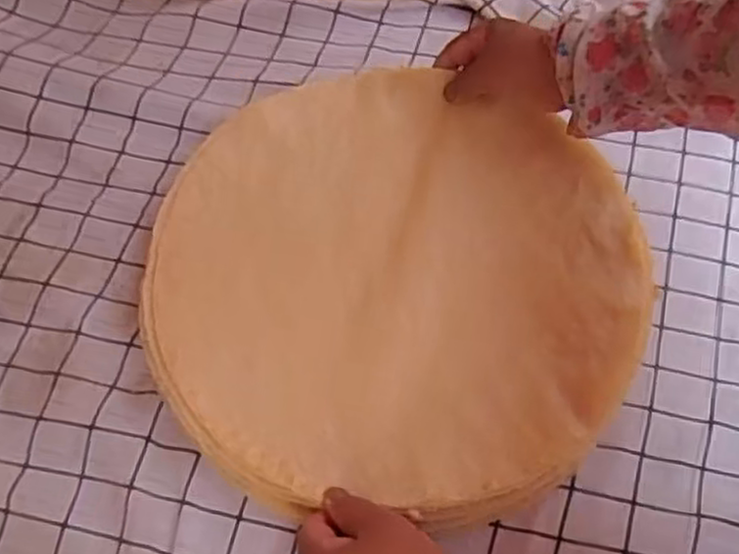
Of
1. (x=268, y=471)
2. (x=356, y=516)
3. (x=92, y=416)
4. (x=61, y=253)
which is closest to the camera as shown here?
(x=356, y=516)

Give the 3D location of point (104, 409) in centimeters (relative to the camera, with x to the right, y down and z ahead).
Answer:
(-18.7, 9.4, 51.8)

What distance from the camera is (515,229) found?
1.850 feet

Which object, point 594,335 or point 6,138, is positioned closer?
point 594,335

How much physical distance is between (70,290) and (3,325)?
0.179 feet

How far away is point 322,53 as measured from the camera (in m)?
0.675

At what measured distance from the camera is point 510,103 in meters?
0.578

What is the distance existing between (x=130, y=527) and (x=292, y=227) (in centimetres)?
24.3

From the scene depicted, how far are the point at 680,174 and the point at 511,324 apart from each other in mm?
213

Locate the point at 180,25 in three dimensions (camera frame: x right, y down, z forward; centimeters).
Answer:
(-17.6, -23.4, 69.4)

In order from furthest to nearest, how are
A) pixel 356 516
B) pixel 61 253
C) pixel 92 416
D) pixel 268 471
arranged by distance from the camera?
pixel 61 253 > pixel 92 416 > pixel 268 471 > pixel 356 516

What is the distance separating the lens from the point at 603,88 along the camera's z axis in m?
0.492

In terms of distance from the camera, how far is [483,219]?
1.870 ft

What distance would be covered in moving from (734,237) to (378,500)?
35.5 cm

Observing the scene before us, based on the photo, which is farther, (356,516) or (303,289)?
(303,289)

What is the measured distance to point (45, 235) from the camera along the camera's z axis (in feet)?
1.948

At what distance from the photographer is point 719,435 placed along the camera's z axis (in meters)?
0.495

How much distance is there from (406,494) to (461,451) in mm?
47

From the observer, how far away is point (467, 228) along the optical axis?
57.0cm

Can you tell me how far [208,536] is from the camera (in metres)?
0.481

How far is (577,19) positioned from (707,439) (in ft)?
0.996

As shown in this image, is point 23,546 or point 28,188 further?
point 28,188

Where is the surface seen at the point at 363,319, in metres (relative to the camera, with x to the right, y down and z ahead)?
(-0.004, 0.032, 0.540)
